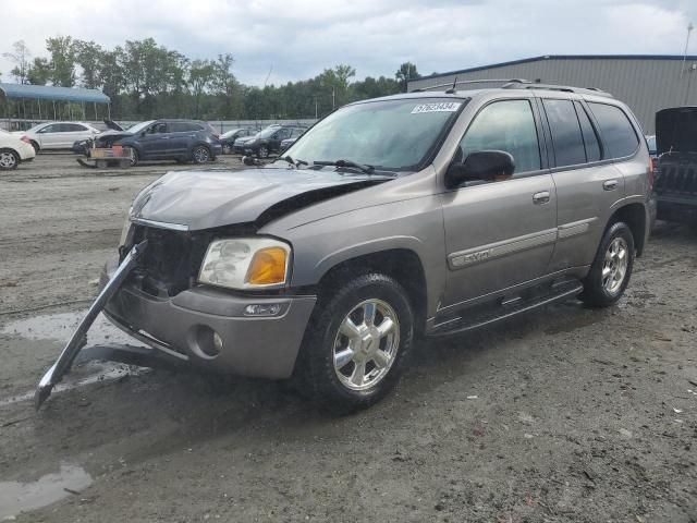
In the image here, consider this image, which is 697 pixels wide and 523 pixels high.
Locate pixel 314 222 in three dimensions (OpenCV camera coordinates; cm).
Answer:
(-18, -20, 312)

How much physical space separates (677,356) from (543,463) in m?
2.11

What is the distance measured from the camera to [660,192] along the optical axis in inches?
370

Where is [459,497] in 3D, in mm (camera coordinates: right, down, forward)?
(495, 1056, 2693)

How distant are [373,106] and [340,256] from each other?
6.38ft

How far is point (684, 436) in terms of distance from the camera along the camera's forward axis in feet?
10.8

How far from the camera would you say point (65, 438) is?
3145mm

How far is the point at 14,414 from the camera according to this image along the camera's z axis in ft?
11.1

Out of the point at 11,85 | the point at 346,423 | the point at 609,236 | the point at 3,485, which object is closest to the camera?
the point at 3,485

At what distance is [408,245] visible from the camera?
3.46 m

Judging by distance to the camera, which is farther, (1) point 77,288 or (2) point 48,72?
(2) point 48,72

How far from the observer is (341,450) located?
10.1 ft

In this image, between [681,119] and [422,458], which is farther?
[681,119]

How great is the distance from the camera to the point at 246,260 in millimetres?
3008

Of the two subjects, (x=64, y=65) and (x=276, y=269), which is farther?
(x=64, y=65)

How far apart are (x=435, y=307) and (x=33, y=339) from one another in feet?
10.0

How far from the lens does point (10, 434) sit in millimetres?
3172

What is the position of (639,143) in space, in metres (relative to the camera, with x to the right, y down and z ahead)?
(2.75, -1.12, 5.69)

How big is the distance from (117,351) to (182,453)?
0.70 meters

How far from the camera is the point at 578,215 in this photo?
4.74m

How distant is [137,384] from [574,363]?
3.00 metres

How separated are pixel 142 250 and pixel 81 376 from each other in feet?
3.80

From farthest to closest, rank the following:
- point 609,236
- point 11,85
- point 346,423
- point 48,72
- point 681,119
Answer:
point 48,72, point 11,85, point 681,119, point 609,236, point 346,423
